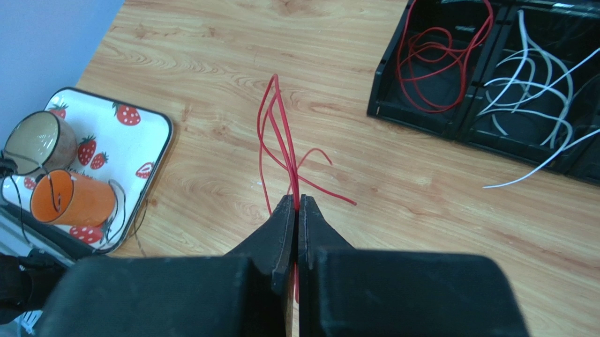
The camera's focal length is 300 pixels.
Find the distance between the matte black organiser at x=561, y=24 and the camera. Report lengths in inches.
14.2
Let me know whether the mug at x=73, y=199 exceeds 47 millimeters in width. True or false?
true
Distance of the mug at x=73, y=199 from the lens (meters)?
0.462
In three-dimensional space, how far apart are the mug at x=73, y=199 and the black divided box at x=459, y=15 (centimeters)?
62.6
